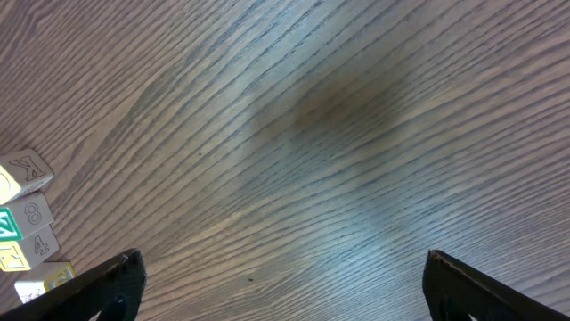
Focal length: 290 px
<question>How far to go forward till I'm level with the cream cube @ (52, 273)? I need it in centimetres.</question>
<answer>12.5</answer>
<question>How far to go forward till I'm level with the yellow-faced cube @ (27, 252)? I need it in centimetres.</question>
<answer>11.8</answer>
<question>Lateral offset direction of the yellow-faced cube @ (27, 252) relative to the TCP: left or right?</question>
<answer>left</answer>
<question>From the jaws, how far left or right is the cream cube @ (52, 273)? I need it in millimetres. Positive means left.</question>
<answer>+215</answer>
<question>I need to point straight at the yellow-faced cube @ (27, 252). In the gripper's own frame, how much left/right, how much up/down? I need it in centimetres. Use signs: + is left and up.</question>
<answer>(+22.2, -10.5)</answer>
